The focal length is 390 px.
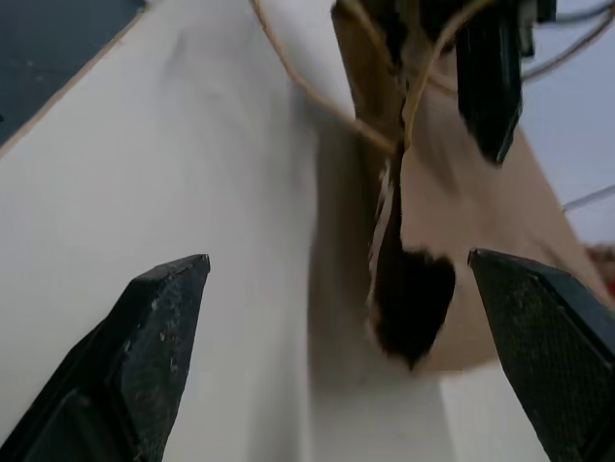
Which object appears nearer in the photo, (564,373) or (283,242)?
(564,373)

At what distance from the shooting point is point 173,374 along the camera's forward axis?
7.5 centimetres

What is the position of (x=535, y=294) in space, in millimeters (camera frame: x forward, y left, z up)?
(75, -45, -12)

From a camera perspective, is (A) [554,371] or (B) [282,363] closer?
(A) [554,371]

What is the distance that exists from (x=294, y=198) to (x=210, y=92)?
66 mm

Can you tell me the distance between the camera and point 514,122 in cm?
18.0

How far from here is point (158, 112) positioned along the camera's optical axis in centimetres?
15.3

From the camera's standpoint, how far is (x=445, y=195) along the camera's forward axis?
0.580 feet

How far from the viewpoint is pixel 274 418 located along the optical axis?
0.13m

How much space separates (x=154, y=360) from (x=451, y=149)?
0.17 metres

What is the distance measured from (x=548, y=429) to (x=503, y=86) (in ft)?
0.49

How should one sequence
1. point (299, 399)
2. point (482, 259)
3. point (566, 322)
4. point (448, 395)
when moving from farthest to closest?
point (448, 395) > point (299, 399) > point (482, 259) > point (566, 322)

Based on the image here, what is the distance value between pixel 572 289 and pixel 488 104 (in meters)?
0.13

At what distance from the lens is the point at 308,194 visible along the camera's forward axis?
0.688 feet

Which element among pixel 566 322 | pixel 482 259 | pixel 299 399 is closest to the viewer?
pixel 566 322

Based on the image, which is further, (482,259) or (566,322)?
(482,259)

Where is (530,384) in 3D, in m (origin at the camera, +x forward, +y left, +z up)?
(0.076, -0.044, -0.030)

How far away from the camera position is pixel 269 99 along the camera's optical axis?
223 millimetres

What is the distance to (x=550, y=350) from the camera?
0.07 m

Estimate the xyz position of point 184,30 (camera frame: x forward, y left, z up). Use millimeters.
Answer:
(191, 62, 101)

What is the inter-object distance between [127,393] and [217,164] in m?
0.12

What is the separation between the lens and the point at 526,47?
0.18 m

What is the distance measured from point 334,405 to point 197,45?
0.18 meters
